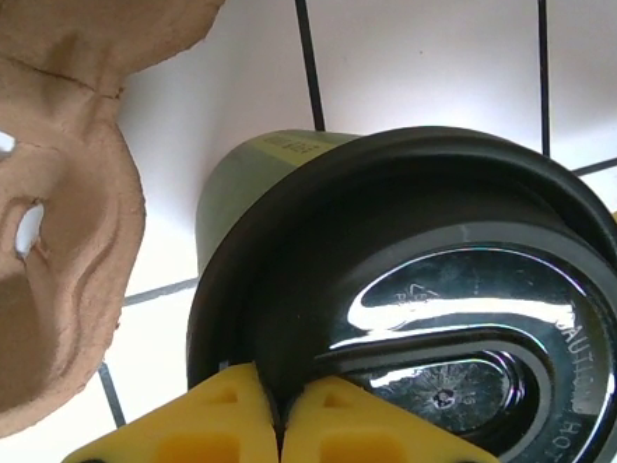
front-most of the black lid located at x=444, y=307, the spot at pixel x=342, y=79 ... The black lid located at x=444, y=307
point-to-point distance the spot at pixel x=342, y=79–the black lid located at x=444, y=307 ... 130 mm
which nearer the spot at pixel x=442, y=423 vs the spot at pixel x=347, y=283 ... The spot at pixel x=347, y=283
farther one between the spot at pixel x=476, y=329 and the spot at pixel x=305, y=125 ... The spot at pixel x=305, y=125
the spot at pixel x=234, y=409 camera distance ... 78 mm
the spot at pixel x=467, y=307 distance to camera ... 93 mm
